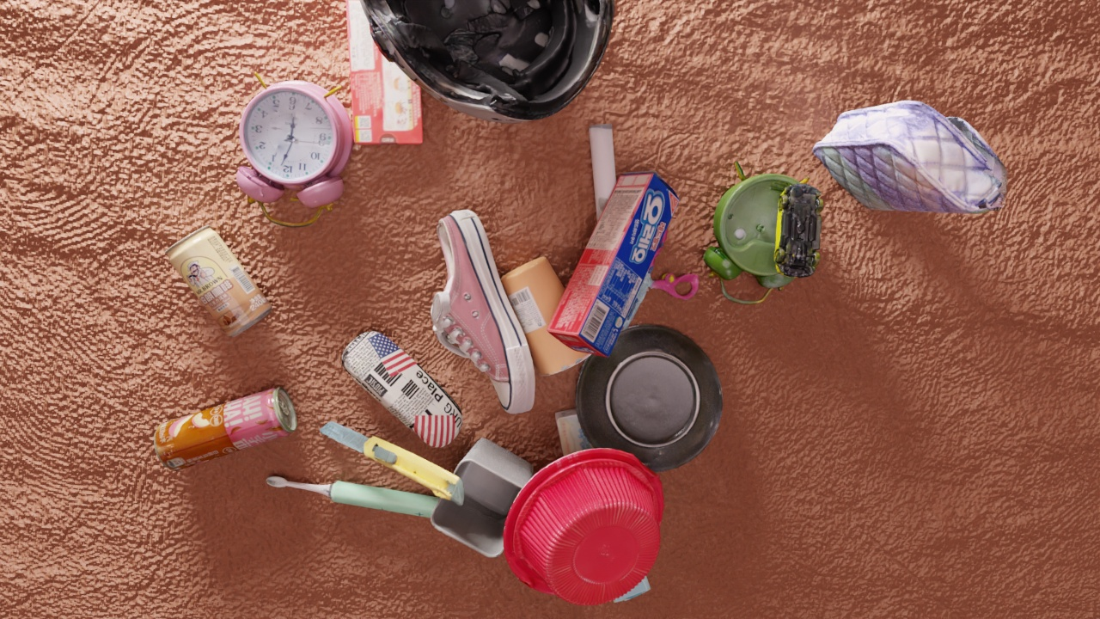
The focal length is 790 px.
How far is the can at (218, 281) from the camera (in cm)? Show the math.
Edges: (183, 237), (251, 326)
Physical size ≈ 12.4 cm
Size in pixels = √((251 - 183)² + (326 - 237)²) = 112 px
Distance from the camera = focal length · physical size / size in pixels = 790 · 12.4 / 112 = 87.5 cm
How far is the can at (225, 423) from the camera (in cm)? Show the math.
Edges: (155, 451), (294, 408)
Physical size ≈ 16.8 cm
Size in pixels = √((294 - 155)² + (451 - 408)²) = 145 px
Distance from the camera = focal length · physical size / size in pixels = 790 · 16.8 / 145 = 91.5 cm
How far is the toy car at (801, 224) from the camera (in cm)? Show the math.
Edges: (801, 182), (795, 277)
Physical size ≈ 10.6 cm
Size in pixels = √((801 - 795)² + (277 - 182)²) = 95 px
Distance from the camera = focal length · physical size / size in pixels = 790 · 10.6 / 95 = 88.1 cm
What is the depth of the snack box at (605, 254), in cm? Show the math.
Edges: (656, 173), (576, 350)
Physical size ≈ 21.4 cm
Size in pixels = √((656 - 576)² + (350 - 173)²) = 194 px
Distance from the camera = focal length · physical size / size in pixels = 790 · 21.4 / 194 = 87.1 cm
